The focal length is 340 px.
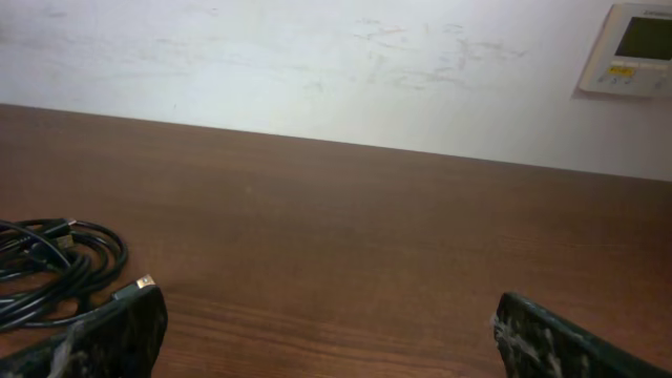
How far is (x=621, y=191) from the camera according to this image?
0.553m

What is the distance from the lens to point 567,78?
53.4cm

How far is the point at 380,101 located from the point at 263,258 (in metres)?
0.354

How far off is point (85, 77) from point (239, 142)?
0.316 meters

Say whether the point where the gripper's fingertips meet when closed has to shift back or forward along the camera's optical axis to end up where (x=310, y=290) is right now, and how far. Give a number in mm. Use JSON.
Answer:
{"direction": "forward", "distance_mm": 226}

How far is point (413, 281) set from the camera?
0.341m

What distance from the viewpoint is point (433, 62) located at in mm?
544

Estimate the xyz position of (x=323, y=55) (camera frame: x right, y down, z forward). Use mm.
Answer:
(-15, -216, 556)

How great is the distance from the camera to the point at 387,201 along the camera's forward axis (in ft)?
1.536

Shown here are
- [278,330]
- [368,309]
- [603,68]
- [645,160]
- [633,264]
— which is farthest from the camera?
[645,160]

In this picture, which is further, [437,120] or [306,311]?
[437,120]

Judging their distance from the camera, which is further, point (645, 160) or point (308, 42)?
point (645, 160)

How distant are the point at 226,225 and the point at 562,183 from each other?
0.534 m

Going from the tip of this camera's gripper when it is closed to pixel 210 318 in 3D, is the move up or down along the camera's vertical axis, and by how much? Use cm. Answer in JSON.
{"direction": "down", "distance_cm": 7.5}

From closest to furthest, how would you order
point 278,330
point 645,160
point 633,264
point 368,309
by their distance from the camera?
point 278,330 < point 368,309 < point 633,264 < point 645,160

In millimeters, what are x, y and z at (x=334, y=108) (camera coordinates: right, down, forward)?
(2, -138, 597)

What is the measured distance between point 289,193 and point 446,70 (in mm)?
323

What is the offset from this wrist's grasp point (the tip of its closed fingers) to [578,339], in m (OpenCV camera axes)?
(0.048, -0.005, -0.029)

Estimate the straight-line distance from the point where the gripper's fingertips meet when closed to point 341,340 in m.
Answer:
0.203

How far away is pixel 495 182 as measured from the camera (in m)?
0.545

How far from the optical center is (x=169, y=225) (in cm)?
38.5

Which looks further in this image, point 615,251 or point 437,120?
point 437,120

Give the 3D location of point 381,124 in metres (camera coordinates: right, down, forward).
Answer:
(0.085, -0.111, 0.602)

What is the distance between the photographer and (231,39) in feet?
1.833

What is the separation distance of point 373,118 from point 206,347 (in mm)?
449

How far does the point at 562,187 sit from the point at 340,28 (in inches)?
17.19

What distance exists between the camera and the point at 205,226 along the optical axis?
1.281 ft
